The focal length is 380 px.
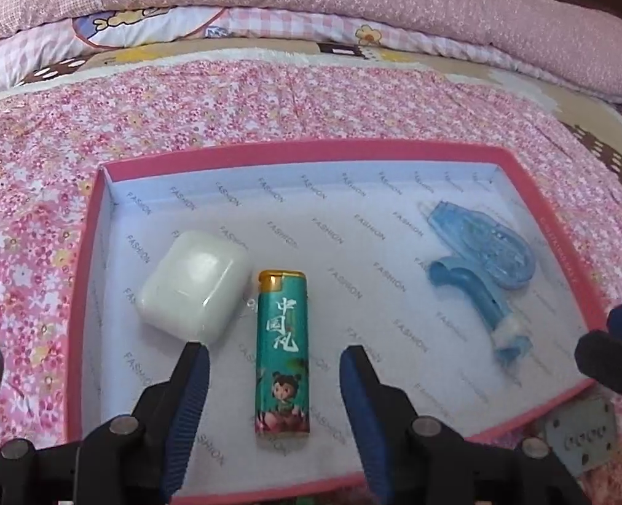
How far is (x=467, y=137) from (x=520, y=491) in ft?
1.258

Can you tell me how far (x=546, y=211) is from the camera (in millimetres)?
222

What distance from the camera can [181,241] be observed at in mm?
174

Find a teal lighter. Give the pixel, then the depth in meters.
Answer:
[284,359], 0.158 meters

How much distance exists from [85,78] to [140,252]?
334 millimetres

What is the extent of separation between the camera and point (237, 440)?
144mm

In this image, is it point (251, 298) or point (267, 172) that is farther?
point (267, 172)

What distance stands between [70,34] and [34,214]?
529mm

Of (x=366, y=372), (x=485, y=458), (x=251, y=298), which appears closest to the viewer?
(x=485, y=458)

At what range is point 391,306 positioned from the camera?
0.193 meters

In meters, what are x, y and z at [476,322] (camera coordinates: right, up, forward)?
(0.094, -0.038, 0.196)

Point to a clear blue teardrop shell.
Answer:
(484, 246)

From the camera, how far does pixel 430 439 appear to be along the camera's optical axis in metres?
0.073

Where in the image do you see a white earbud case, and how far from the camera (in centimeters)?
[193,285], 16.0 centimeters

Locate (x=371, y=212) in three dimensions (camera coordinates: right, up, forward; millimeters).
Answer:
(38, 25, 230)

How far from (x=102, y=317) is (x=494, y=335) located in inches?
8.07

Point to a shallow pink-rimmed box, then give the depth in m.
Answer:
(306, 150), 0.220 m

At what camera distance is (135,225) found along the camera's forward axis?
0.651 ft

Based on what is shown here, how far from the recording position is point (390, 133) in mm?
351

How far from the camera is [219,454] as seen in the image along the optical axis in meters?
0.139

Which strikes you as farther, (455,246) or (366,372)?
(455,246)
